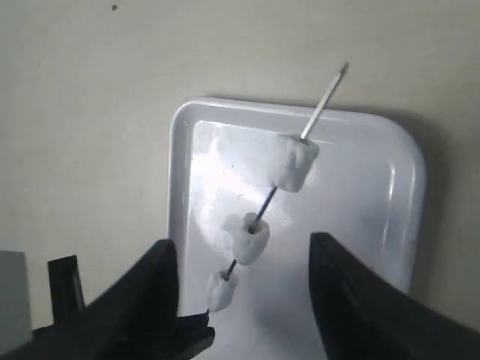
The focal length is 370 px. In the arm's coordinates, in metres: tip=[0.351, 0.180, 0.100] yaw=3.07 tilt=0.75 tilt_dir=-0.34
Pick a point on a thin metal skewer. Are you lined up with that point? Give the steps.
Thin metal skewer: pixel (340, 73)
Spot straight below the gripper: (379, 200)
Error right in the picture ≈ -0.029 m
Error up in the picture ≈ 0.070 m
Picture right, in the arm's axes = (cos(yaw), sin(yaw)) = (cos(3.07), sin(3.07)) = (-0.997, 0.072)
Picture up, in the arm's axes = (-sin(yaw), cos(yaw)) = (-0.072, -0.997)
Move = error right × picture right + error up × picture up = -0.029 × (-0.997, 0.072) + 0.070 × (-0.072, -0.997) = (0.024, -0.072) m
Goal = tip + move = (0.351, 0.180) + (0.024, -0.072) = (0.375, 0.108) m
Length of the move = √(0.024² + (-0.072)²) = 0.076 m
Lined up (within 0.02 m)? 0.076 ≥ 0.02, so no
